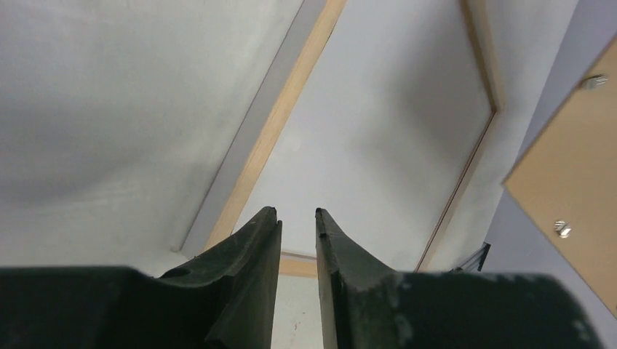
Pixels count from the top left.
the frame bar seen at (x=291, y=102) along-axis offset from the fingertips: 86 mm
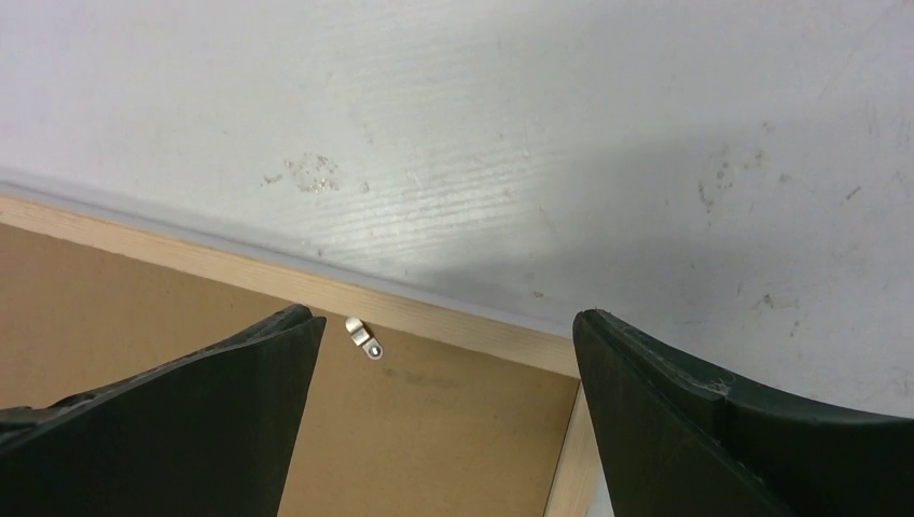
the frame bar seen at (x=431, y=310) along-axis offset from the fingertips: 28 mm
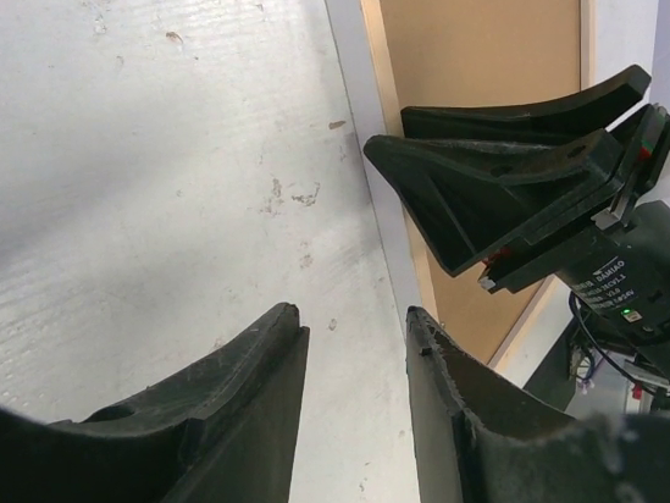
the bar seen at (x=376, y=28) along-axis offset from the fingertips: 163 mm
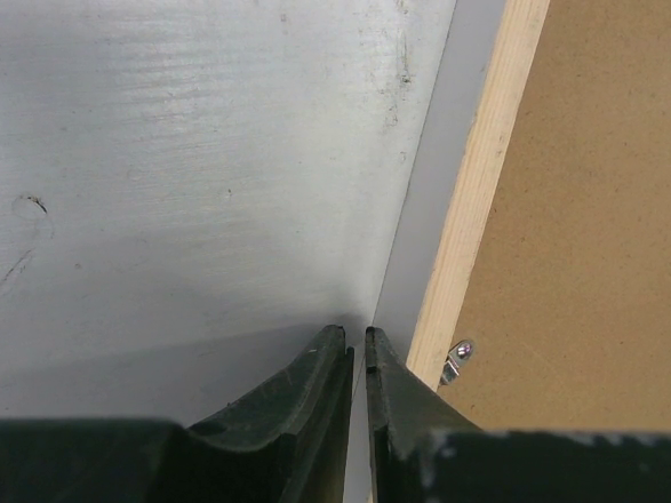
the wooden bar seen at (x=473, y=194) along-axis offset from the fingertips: 24 mm
